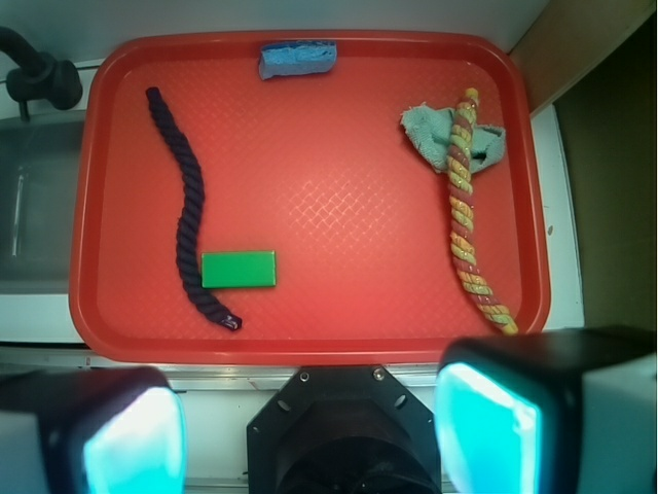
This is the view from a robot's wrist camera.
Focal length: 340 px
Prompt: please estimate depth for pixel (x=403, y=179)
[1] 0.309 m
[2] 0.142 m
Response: [1] 0.309 m

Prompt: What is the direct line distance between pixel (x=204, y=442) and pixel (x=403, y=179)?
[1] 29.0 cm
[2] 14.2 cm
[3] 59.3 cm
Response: [1] 29.0 cm

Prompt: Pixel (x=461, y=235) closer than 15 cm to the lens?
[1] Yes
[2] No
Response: [2] No

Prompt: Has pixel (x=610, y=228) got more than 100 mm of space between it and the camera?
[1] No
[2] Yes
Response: [2] Yes

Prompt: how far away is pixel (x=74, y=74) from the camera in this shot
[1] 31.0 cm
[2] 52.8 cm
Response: [1] 31.0 cm

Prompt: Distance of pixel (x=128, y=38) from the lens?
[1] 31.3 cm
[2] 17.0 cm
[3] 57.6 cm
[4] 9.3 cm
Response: [1] 31.3 cm

